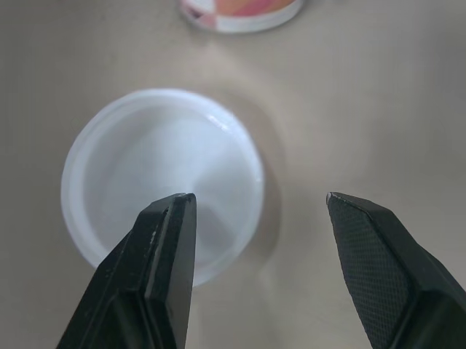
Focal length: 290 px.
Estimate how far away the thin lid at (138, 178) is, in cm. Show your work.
True span ~ 7.2 cm
Opposite edges: (64, 165), (263, 202)
Apparent span = sqrt((263 - 64)**2 + (202 - 165)**2) = 202 px
Depth = focal length * true span / apparent span = 290 * 7.2 / 202 = 10.3 cm
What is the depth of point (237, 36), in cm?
11.3
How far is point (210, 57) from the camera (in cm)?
11.2
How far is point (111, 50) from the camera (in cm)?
11.1
